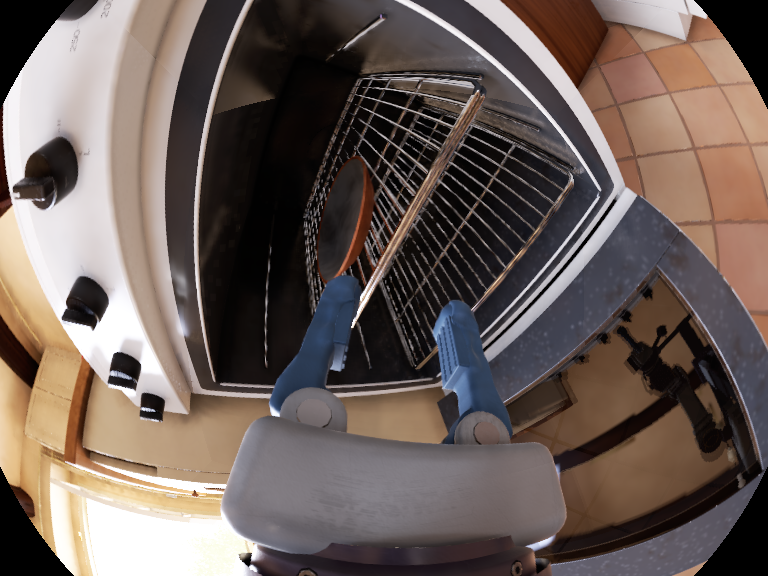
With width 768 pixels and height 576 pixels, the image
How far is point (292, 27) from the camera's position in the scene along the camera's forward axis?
17.3 cm

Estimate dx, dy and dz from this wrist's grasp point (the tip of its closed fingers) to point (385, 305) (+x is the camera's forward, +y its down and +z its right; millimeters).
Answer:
(478, 31, -4)

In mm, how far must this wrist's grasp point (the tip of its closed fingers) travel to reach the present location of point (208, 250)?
193

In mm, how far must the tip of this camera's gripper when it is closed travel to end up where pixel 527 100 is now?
202

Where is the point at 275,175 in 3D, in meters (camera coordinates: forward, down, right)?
(0.603, -0.305, -0.294)

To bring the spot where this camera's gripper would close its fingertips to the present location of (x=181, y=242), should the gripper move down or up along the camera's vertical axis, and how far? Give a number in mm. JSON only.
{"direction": "up", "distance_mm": 45}

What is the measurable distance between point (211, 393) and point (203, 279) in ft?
0.792

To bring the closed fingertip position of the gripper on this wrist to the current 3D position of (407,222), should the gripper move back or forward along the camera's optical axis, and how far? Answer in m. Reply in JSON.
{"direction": "forward", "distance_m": 0.099}

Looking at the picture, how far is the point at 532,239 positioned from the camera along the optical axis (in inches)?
11.28

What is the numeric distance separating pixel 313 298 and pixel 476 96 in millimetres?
411

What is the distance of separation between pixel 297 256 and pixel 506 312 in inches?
18.57

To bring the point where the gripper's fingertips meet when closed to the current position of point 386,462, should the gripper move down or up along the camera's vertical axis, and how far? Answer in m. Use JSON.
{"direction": "down", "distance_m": 0.022}

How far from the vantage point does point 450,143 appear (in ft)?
0.569

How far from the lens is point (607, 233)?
10.63 inches

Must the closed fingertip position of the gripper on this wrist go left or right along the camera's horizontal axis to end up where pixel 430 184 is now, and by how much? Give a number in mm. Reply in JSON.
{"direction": "right", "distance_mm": 31}

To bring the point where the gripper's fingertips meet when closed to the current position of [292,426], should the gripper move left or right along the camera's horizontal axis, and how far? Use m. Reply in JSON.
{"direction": "left", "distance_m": 0.025}

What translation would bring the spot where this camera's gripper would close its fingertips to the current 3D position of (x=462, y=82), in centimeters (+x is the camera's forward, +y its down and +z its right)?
(3.7, -18.4, 5.9)

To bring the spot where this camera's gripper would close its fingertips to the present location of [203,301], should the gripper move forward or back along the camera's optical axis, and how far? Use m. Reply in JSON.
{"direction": "forward", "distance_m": 0.080}

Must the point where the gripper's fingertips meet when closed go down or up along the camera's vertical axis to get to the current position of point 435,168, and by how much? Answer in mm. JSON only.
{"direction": "up", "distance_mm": 106}

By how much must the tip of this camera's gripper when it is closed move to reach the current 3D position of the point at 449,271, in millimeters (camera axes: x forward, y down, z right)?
(381, -43, 125)
